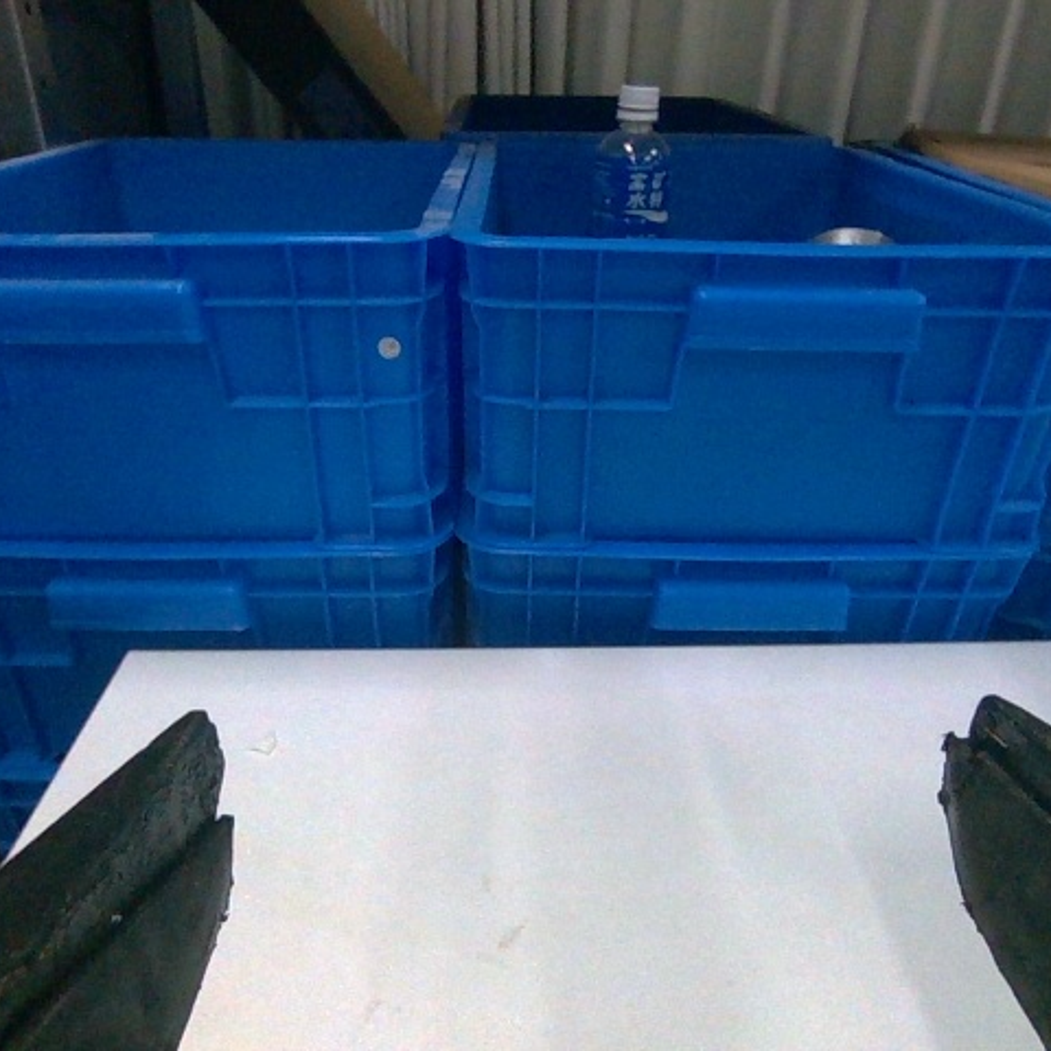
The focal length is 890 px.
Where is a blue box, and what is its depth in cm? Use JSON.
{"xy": [636, 592], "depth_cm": 47.9}
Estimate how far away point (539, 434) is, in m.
0.435
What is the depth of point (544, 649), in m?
0.477
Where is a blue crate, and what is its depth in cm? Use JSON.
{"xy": [732, 382], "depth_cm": 41.9}
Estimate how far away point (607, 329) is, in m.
0.406
